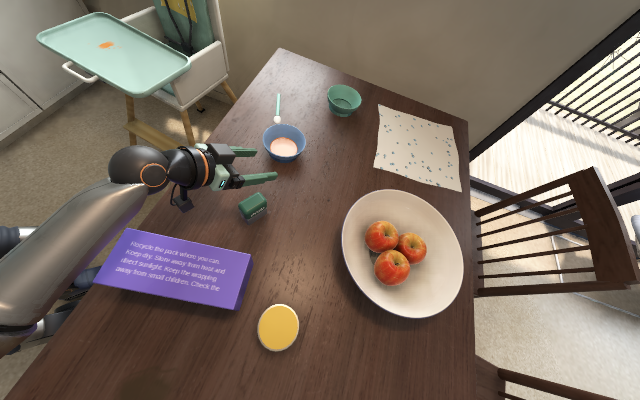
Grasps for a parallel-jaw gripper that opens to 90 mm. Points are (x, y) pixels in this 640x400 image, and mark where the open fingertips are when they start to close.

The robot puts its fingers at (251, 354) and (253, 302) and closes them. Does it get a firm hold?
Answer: No

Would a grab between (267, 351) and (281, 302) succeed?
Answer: Yes

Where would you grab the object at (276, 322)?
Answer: [[274, 352], [280, 302]]

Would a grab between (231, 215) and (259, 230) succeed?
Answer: No

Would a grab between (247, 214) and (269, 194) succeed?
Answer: No

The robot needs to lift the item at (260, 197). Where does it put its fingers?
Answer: [[242, 198], [261, 220]]

